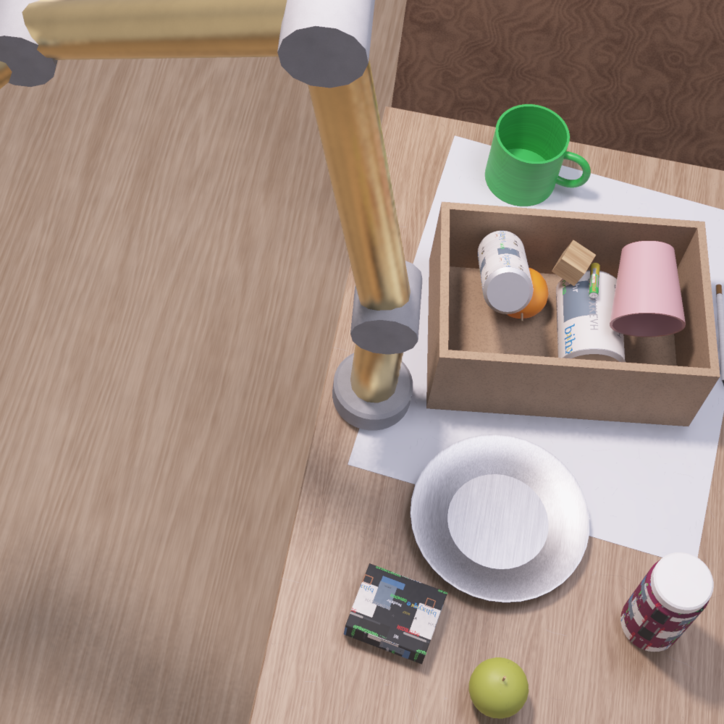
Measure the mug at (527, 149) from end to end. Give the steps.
Real span ≈ 11.9 cm
Edges: (510, 108), (547, 197)
Span in the image = √((547 − 510)² + (197 − 108)²) = 96 px
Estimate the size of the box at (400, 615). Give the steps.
Real span ≈ 8.5 cm
Edges: (355, 598), (434, 628)
Span in the image = √((434 − 355)² + (628 − 598)²) = 85 px
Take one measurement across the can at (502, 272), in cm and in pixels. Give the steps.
Real span ≈ 5.1 cm
Edges: (481, 275), (528, 269)
Span in the image = √((528 − 481)² + (275 − 269)²) = 47 px
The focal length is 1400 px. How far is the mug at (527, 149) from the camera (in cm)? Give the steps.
Depth = focal length × real span / span in the image = 1400 × 11.9 / 96 = 173.5 cm
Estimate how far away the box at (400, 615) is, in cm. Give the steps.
Depth = focal length × real span / span in the image = 1400 × 8.5 / 85 = 140.0 cm
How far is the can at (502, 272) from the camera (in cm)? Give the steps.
Depth = focal length × real span / span in the image = 1400 × 5.1 / 47 = 151.9 cm
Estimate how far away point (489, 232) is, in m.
1.605
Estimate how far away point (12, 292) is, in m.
2.677
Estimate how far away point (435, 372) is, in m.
1.504
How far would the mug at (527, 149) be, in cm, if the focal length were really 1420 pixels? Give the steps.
Depth = focal length × real span / span in the image = 1420 × 11.9 / 96 = 176.0 cm
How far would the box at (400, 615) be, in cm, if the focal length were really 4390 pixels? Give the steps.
Depth = focal length × real span / span in the image = 4390 × 8.5 / 85 = 439.0 cm
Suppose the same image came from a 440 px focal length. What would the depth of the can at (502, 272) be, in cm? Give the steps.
Depth = focal length × real span / span in the image = 440 × 5.1 / 47 = 47.7 cm
